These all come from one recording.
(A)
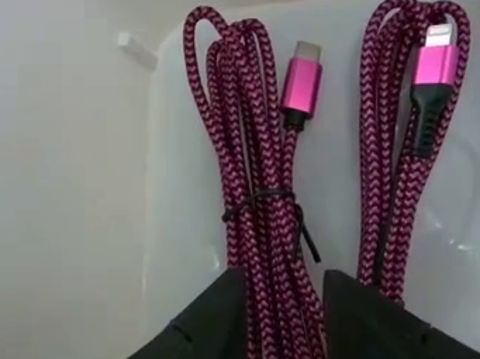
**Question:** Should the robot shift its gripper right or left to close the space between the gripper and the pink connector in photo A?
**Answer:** right

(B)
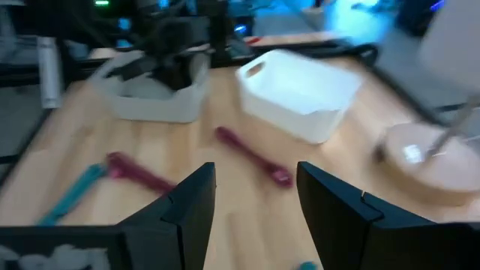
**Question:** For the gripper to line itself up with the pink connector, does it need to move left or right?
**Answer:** left

